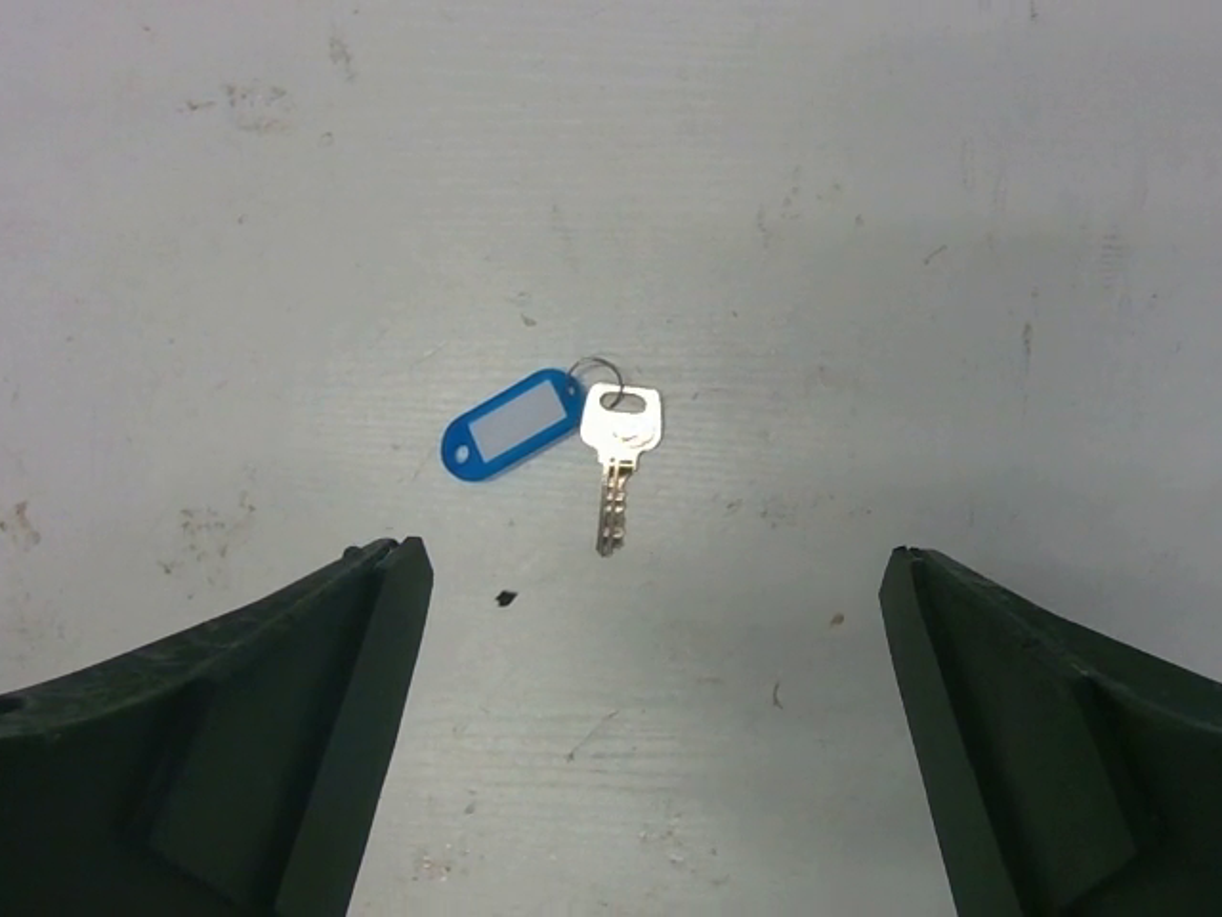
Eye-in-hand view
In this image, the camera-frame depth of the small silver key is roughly 26 centimeters.
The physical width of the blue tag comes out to 2 centimeters.
